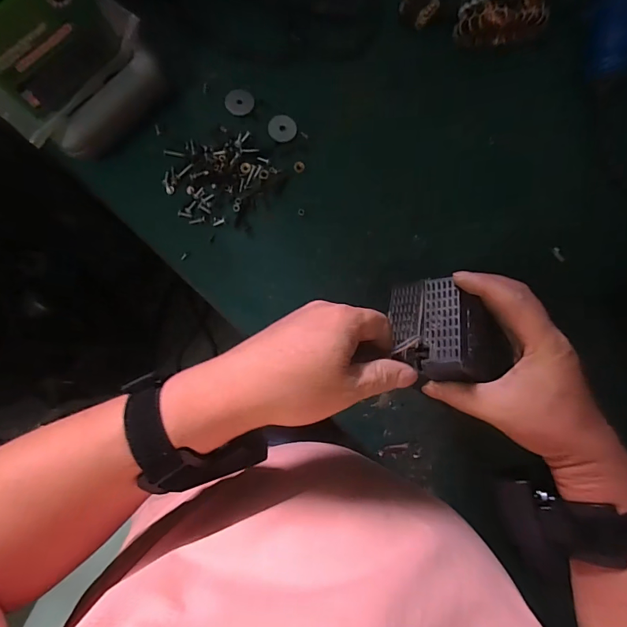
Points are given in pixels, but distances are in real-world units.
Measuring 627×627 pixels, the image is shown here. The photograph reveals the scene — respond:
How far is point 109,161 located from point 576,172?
1.590 ft

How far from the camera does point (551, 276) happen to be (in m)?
0.431

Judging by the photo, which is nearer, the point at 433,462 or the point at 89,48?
the point at 89,48

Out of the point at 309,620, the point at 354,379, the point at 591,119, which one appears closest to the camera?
the point at 309,620

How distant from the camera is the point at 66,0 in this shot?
299 mm

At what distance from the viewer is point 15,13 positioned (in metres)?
0.280

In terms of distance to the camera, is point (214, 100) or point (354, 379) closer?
point (354, 379)

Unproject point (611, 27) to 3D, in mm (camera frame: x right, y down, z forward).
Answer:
(303, -290, 406)

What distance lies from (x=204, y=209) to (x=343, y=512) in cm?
30.8

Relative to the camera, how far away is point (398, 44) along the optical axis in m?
0.433

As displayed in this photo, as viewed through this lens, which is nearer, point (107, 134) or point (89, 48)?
point (89, 48)

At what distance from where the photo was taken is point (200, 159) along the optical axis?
16.14 inches

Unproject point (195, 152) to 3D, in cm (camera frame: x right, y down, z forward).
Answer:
(-12.1, -16.5, 41.1)

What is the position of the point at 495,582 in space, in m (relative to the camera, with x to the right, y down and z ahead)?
(0.120, 0.178, 0.264)

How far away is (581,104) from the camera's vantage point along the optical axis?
1.404ft

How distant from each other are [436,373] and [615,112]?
383mm

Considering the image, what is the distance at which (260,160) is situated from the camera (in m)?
0.415

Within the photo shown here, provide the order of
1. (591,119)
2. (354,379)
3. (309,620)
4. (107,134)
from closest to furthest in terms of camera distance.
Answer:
1. (309,620)
2. (354,379)
3. (107,134)
4. (591,119)

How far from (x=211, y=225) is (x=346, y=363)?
24.7 cm

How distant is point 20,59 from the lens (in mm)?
303

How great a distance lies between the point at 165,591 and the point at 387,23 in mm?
522

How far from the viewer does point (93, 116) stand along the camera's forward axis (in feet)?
1.212

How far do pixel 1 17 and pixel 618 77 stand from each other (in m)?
0.558
